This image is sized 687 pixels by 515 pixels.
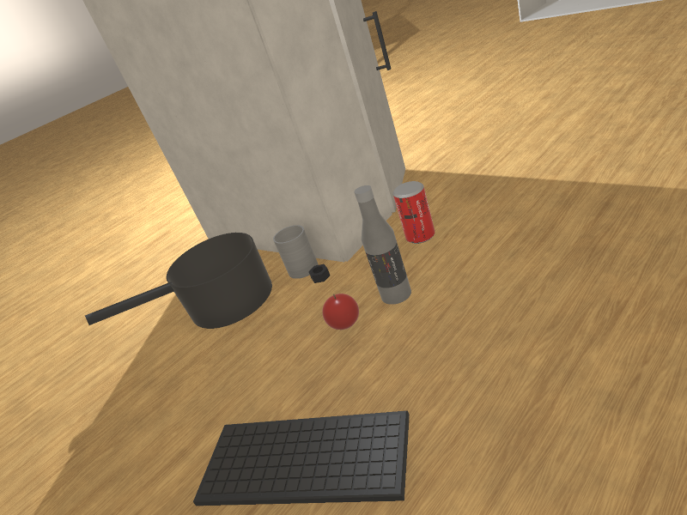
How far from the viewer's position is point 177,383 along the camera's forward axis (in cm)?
96.7

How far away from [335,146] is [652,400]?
715mm

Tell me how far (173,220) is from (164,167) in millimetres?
666

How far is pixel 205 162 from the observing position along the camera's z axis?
122.1 cm

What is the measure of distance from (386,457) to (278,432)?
7.06 inches

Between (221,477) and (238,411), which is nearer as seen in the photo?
(221,477)

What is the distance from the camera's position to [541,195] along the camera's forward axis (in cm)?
112.0

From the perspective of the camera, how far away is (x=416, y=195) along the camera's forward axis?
1047 mm

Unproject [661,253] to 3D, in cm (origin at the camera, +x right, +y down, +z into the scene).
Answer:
(53.3, -0.6, 85.6)

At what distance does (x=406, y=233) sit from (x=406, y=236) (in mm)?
11

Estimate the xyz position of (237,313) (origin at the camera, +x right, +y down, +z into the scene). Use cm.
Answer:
(-22.1, 11.7, 106.6)

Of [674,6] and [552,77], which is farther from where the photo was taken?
[674,6]

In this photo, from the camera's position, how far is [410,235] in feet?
3.612

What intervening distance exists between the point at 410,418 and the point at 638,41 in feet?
5.414

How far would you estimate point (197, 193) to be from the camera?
1.327 metres

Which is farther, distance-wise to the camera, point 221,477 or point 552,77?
point 552,77

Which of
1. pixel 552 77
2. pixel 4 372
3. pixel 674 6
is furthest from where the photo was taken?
pixel 674 6

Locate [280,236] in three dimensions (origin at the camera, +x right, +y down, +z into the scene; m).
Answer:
(-0.142, -0.047, 1.148)

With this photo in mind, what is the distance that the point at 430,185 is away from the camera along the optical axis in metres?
1.319

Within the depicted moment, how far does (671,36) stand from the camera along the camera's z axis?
1675 mm

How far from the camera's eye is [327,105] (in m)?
1.033

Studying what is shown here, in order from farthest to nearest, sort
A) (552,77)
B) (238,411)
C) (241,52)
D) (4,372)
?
(552,77) → (4,372) → (241,52) → (238,411)

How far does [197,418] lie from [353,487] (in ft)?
1.108
